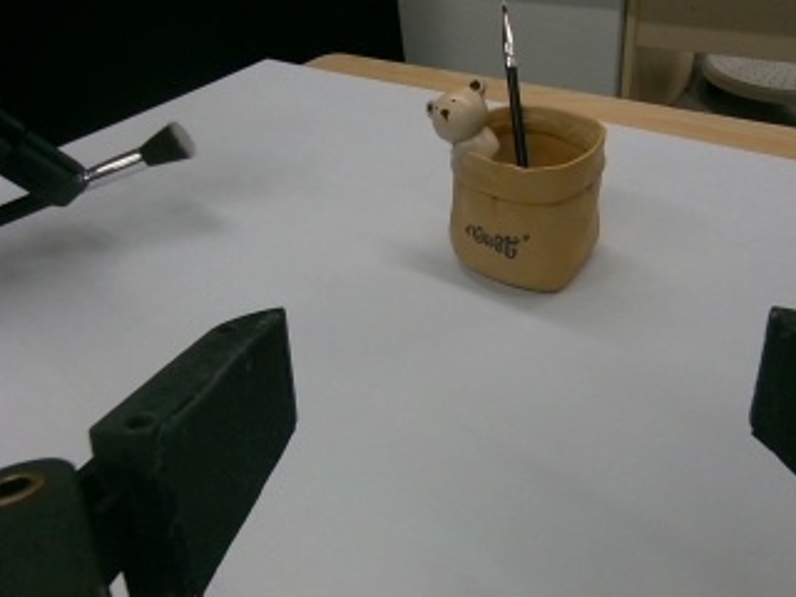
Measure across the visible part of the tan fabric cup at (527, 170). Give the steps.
Actual size: about 9.8 cm
Opposite edges: (519, 283), (532, 107)
Size in pixels = sqrt((532 - 519)^2 + (283 - 107)^2) = 176 px
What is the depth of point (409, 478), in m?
0.220
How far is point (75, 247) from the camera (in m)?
0.377
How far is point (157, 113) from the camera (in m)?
0.562
